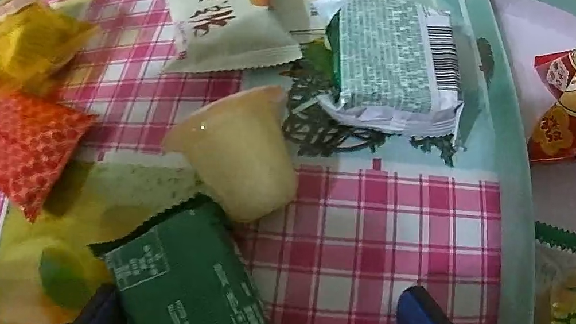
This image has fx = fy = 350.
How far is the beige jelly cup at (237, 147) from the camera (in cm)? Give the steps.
True size ≈ 4.0 cm
Opposite edges: (214, 101), (270, 212)
Size in the image = √((270 - 214)² + (212 - 101)²) = 124 px
Depth = focal length · true size / size in the image = 350 · 4.0 / 124 = 11.3 cm
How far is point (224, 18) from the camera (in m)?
0.147
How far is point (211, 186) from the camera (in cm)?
11.4
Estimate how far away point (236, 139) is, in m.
0.110
